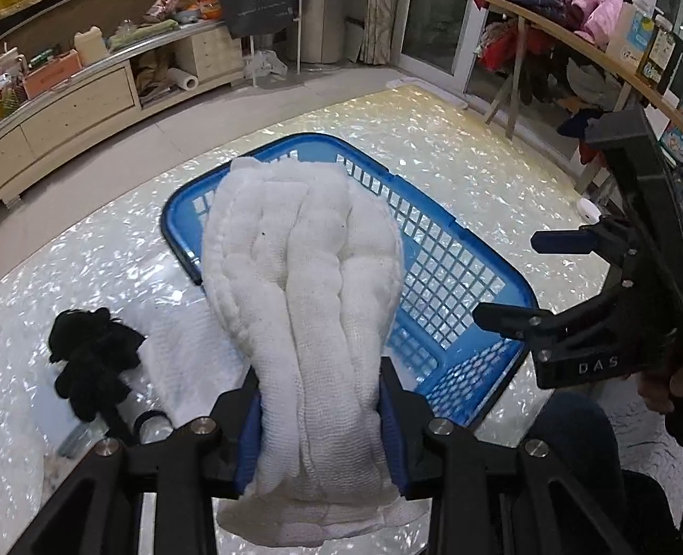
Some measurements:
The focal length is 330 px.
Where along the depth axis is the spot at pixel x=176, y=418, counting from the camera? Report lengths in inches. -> Around 9.0in.
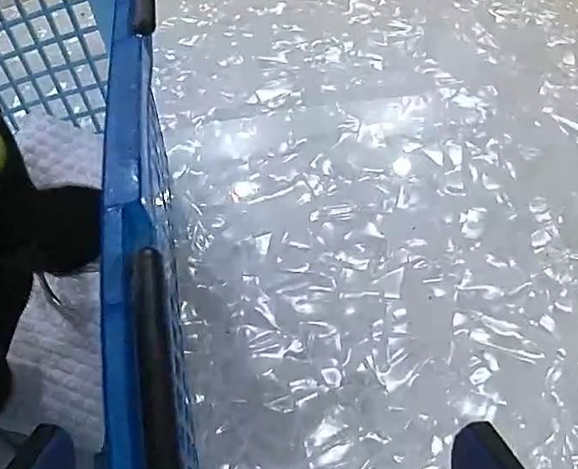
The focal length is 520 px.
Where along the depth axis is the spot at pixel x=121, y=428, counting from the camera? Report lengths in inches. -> Around 3.8in.
